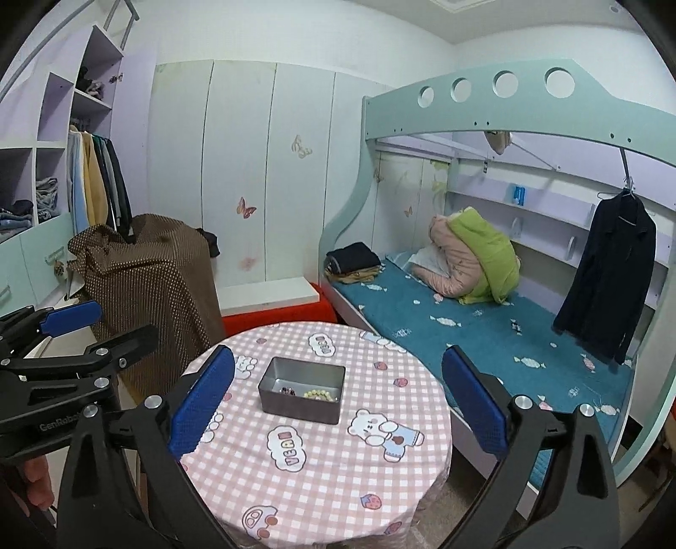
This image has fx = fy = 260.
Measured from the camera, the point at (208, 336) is 88.1 cm away.
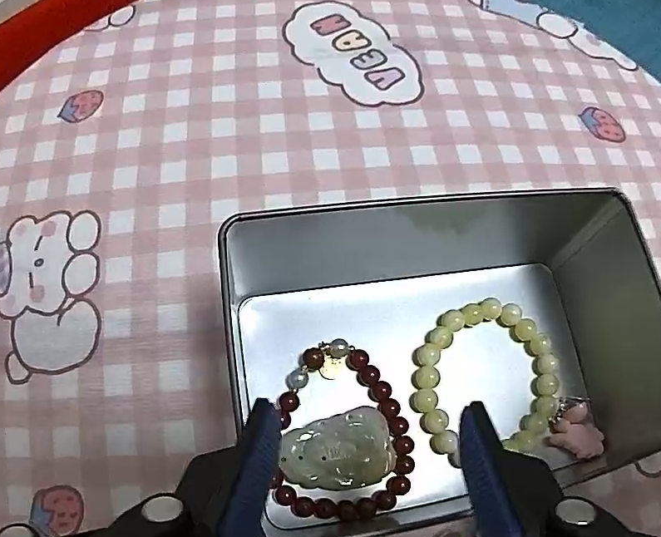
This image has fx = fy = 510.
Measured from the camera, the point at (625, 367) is 17.2 cm away.
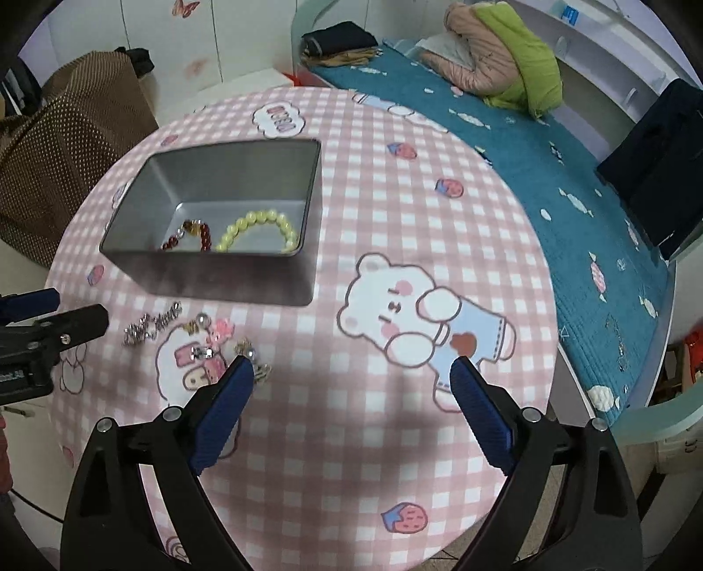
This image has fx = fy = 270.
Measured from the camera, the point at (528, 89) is 75.7 cm away.
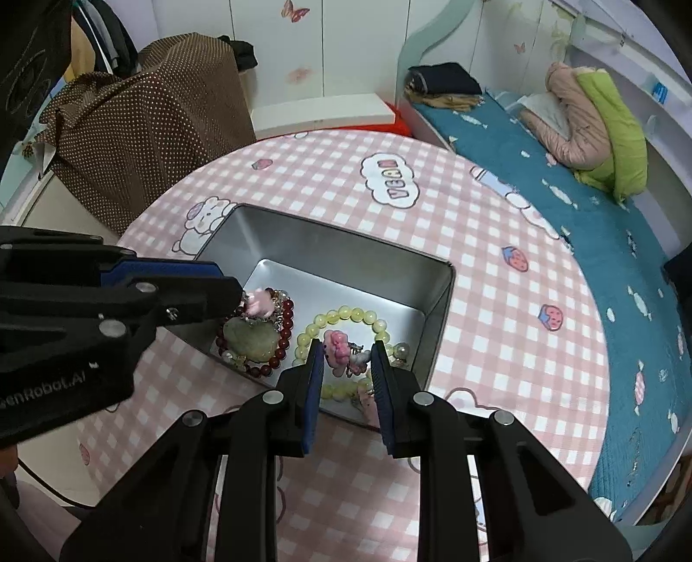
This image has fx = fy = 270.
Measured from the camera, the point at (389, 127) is 99.3 cm away.
